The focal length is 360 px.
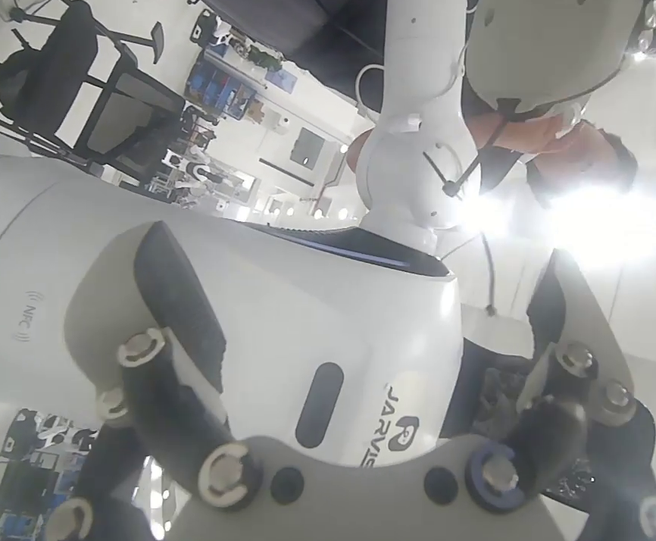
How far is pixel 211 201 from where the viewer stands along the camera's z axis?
4878 millimetres

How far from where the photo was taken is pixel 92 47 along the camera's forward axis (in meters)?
1.261

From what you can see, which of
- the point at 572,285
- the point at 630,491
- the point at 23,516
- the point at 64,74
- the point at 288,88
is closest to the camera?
the point at 630,491

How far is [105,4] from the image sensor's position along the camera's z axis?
6.679 ft

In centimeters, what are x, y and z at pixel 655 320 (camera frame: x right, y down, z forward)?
(457.6, 74.0, 451.8)

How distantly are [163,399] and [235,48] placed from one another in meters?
5.565

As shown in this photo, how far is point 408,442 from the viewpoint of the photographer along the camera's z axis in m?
0.314

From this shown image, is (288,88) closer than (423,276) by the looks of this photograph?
No

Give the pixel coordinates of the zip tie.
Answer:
[451, 188]

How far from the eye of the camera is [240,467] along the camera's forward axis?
2.36 inches

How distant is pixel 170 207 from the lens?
13.72 inches

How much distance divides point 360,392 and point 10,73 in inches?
61.61

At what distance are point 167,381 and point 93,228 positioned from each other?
27.1 cm

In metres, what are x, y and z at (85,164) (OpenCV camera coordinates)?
(-0.829, -0.361, 1.278)

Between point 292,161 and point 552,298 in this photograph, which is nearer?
point 552,298

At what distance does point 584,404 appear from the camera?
0.250 ft

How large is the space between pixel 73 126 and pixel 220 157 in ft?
11.252

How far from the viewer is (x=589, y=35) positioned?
0.080 metres
